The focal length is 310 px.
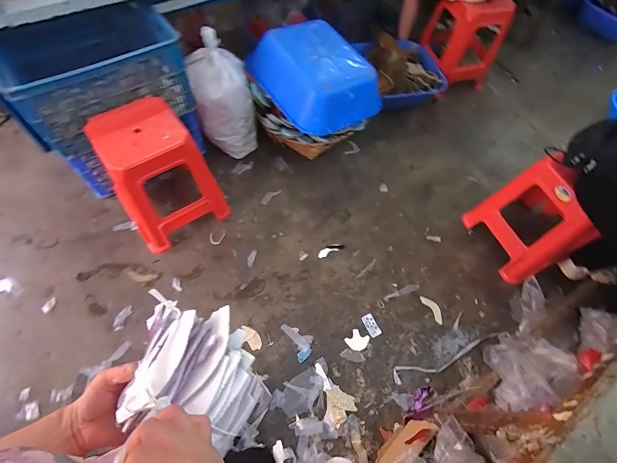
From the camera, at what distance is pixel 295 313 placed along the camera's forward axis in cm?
131.3

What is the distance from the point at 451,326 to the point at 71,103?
1.75 m

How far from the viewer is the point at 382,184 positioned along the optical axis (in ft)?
5.50

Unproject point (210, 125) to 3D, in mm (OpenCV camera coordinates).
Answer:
(-458, -497, 1491)

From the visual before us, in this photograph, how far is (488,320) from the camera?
1347 mm

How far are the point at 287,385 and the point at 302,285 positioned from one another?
0.41 metres

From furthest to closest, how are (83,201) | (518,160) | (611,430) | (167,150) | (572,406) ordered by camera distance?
(518,160), (83,201), (167,150), (572,406), (611,430)

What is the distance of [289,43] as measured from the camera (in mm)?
1468

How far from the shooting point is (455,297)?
1.40 m

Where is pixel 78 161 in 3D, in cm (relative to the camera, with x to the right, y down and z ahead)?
(-95.0, -28.7, 129.7)

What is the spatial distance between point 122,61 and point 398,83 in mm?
1366

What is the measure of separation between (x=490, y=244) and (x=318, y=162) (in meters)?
0.94

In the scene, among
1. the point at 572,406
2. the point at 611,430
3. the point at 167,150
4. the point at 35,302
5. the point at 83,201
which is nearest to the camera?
the point at 611,430

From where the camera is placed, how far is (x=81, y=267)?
4.416ft

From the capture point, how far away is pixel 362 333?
129.7 centimetres

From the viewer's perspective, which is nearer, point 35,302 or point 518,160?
point 35,302

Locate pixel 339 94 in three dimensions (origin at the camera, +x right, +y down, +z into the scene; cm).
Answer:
(13.9, -60.5, 141.4)

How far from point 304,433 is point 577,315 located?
118.0 centimetres

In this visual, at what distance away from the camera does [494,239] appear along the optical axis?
1450 mm

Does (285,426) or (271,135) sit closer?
(285,426)

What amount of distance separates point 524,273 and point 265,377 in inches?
46.50

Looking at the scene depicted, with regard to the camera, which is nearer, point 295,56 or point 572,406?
point 572,406

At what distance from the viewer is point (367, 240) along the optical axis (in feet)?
5.00
